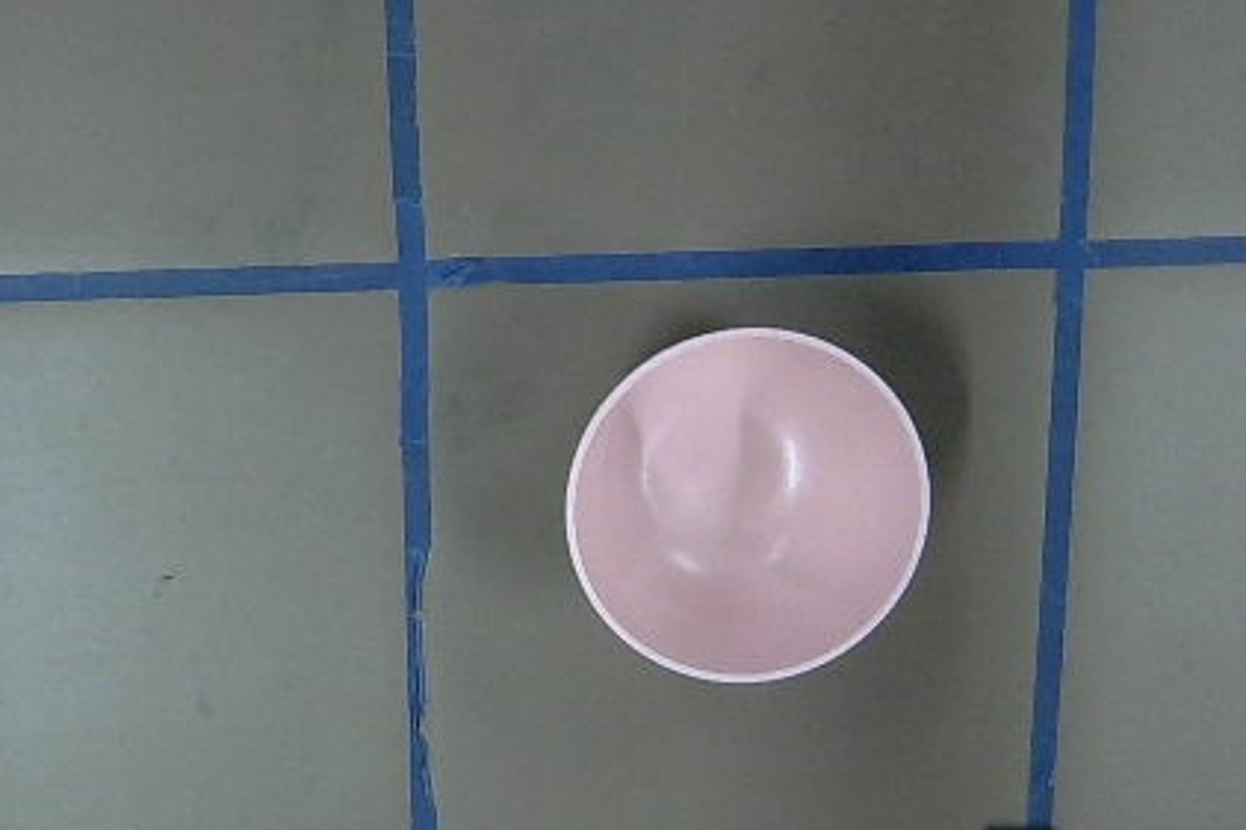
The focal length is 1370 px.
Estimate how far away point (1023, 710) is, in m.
0.520
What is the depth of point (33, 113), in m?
0.471
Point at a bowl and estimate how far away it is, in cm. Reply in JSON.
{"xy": [751, 485], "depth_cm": 49.7}
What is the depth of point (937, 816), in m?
0.527
